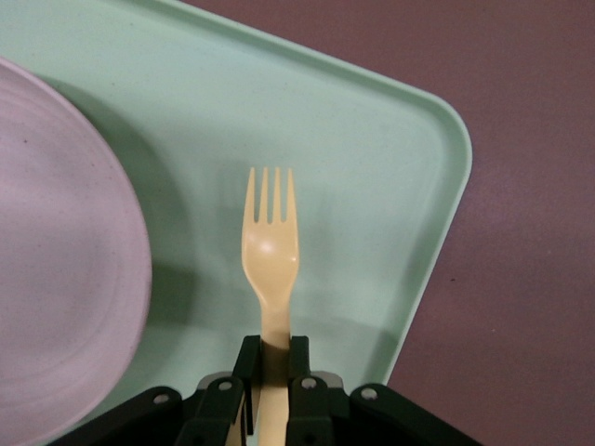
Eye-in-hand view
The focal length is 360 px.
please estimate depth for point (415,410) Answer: ~102 mm
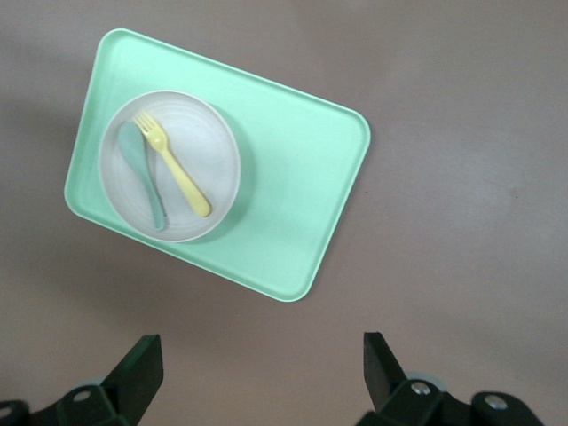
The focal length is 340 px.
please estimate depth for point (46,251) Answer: ~528 mm
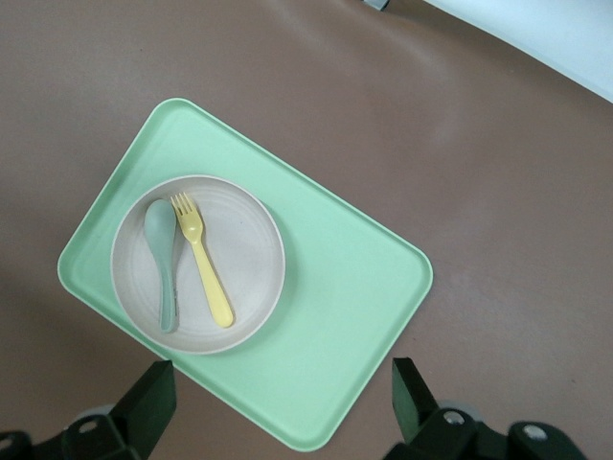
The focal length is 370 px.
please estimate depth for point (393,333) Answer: ~418 mm
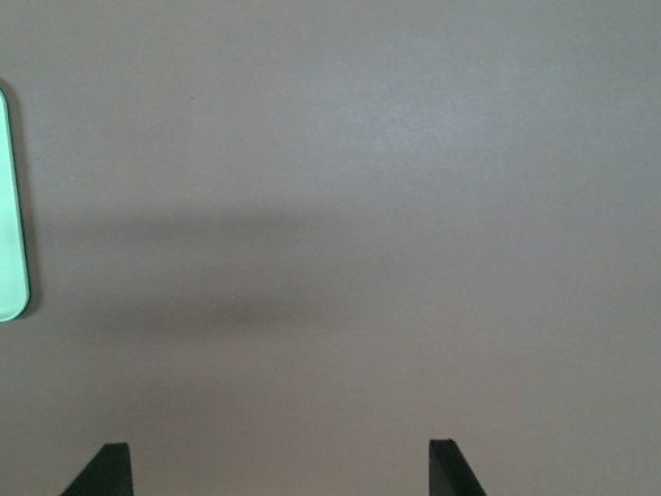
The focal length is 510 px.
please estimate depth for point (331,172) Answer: ~537 mm
